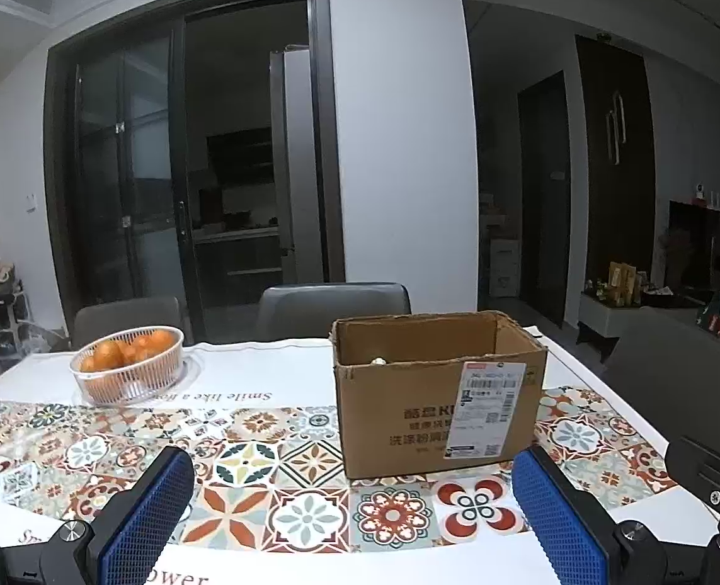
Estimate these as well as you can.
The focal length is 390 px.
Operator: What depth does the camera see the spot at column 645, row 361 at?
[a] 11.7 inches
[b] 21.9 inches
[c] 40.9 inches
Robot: b
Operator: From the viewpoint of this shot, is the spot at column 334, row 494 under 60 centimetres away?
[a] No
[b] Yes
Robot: b
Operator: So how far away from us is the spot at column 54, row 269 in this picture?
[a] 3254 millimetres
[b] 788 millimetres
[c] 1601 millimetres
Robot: c
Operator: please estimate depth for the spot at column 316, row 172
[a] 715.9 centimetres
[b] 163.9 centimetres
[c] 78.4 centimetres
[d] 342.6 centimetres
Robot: b
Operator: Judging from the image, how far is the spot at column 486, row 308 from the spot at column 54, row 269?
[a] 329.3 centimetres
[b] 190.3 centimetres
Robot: a
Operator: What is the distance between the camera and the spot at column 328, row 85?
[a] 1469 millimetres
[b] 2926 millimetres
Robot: a
